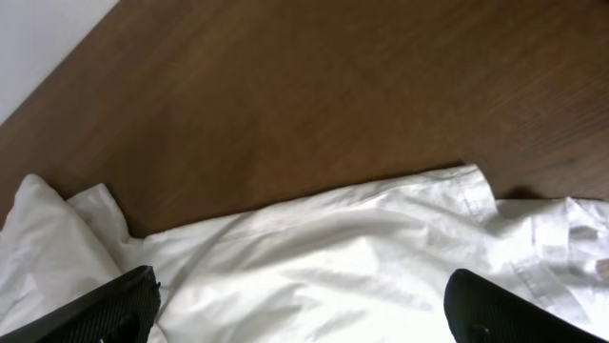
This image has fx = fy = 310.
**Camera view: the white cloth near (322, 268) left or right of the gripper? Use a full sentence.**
The side of the gripper that the white cloth near (322, 268) is on is the right.

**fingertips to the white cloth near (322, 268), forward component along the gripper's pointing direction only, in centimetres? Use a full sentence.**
The fingertips would draw even with the white cloth near (322, 268) after a forward move of 15 cm.

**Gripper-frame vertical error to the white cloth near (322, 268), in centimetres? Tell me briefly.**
Move 13 cm down.

